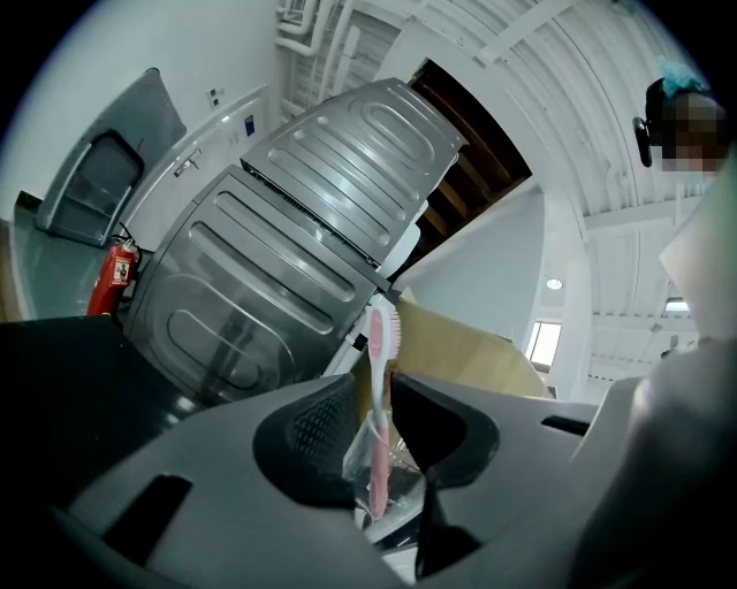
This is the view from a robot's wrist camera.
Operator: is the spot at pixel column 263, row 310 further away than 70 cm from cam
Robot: no
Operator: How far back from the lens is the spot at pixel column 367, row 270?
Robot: 44.4 cm
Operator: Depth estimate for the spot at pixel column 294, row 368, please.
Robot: 37.2 cm
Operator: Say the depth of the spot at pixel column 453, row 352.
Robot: 36.5 cm
